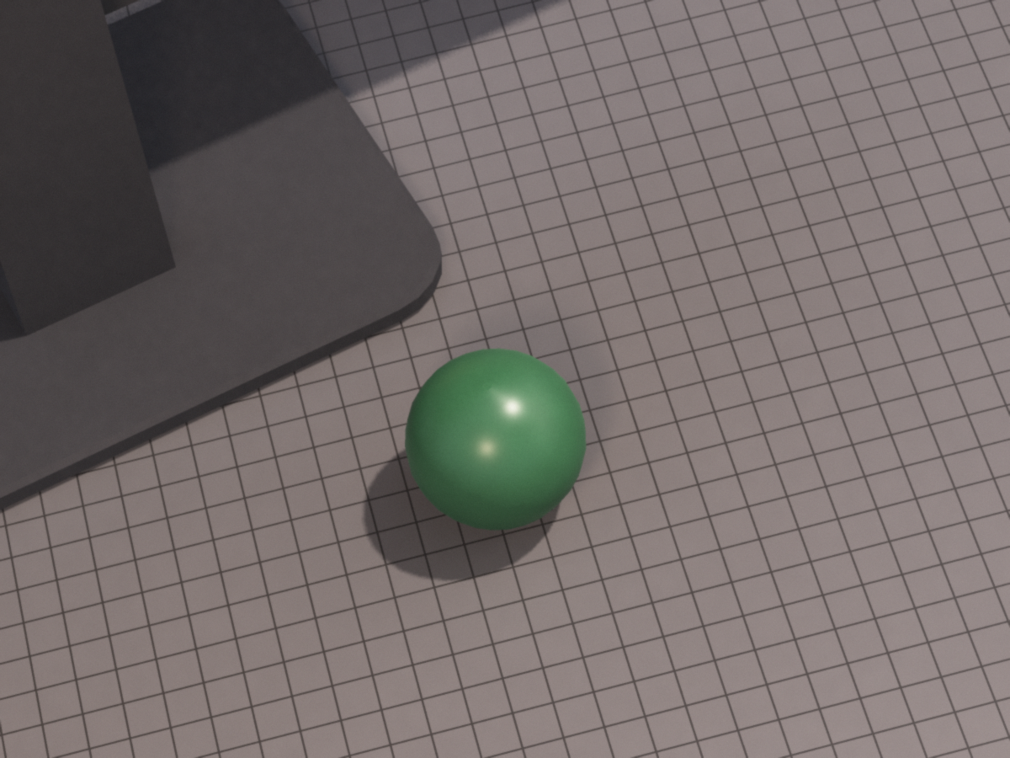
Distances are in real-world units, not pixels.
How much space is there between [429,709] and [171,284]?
186 millimetres

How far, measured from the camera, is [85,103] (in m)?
1.02

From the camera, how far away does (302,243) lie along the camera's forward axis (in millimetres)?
1098

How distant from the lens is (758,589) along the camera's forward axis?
3.325 feet

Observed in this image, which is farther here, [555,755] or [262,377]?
[262,377]

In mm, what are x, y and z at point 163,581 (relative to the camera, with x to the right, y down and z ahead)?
(-108, 64, 1035)

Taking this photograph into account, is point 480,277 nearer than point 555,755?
No

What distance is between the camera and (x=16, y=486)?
1052 millimetres

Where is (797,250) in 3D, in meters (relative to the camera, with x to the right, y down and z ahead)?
(0.098, -0.043, 1.090)

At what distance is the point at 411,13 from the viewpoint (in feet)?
3.83

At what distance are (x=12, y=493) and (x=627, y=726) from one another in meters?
0.22

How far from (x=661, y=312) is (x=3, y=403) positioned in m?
0.22

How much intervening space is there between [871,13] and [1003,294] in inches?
5.19

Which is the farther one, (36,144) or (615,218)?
(615,218)

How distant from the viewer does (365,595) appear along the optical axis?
40.37 inches

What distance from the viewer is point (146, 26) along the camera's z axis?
1.16 m

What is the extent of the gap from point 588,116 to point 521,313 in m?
0.09

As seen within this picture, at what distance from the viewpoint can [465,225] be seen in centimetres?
110.9

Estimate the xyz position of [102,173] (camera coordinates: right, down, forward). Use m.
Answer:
(-0.129, -0.066, 1.047)

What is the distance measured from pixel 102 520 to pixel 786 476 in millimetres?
220

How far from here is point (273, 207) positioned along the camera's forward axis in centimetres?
110.9
